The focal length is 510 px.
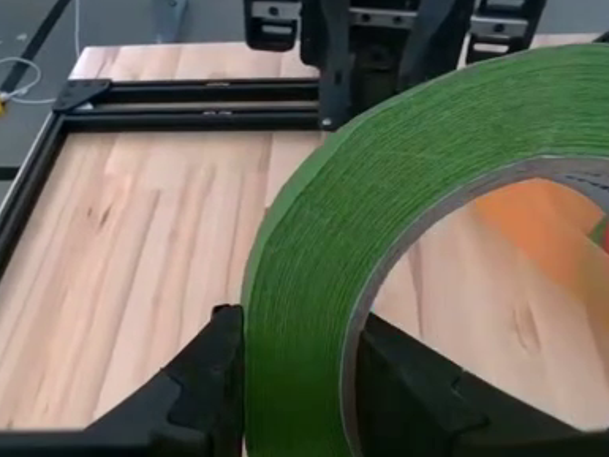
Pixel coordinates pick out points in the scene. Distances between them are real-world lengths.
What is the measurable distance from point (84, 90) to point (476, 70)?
615 mm

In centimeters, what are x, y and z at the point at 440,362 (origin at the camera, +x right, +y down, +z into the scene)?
(2.0, 2.0, 7.9)

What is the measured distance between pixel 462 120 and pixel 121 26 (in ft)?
8.64

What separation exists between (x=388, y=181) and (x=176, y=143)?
521 mm

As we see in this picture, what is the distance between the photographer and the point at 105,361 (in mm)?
410

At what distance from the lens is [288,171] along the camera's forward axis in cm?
54.7

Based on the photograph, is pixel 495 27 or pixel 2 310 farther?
pixel 2 310

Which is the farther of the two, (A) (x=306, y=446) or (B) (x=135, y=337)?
(B) (x=135, y=337)

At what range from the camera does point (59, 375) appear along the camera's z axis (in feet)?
1.32

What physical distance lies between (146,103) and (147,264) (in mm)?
241

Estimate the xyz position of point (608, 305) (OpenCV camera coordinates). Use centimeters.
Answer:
(23.6, 6.1, 42.1)

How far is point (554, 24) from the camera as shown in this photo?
2279 mm

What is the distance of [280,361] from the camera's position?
3.61 inches

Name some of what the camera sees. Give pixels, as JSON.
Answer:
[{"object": "tape ring", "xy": [299, 370]}]

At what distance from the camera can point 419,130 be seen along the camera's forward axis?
92mm

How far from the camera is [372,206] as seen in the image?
3.60 inches

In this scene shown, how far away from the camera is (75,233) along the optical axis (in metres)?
0.50

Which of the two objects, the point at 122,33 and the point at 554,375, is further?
the point at 122,33
